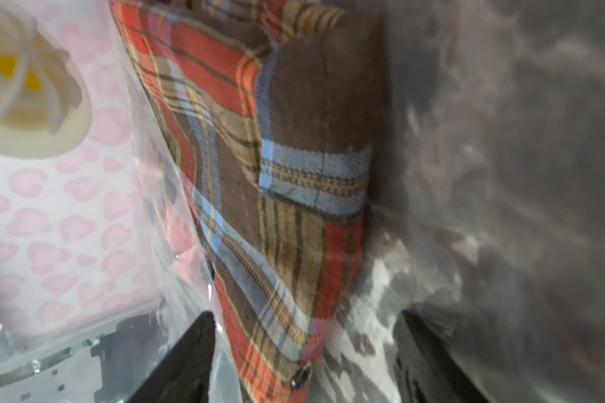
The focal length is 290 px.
How far do I need to slide sideways to line up with the plaid cloth seen at [242, 134]? (Unit: centimetres)
Answer:
left 2.2cm
how far ahead of the gripper tips is the plaid cloth seen at [242, 134] along its axis
(Unit: centimetres)
Answer:
2.9cm
How much do I need to move up or down, in my own frame, to center the gripper on the plaid cloth seen at [242, 134]? (Unit: centimetres)
Answer:
up 5.1cm
